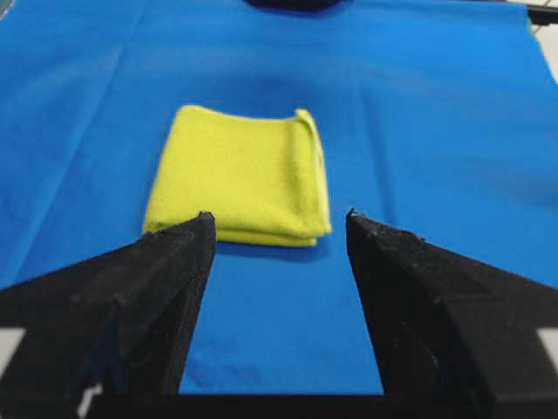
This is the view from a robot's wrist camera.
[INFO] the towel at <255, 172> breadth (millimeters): 143
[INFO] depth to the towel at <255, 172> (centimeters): 48.1
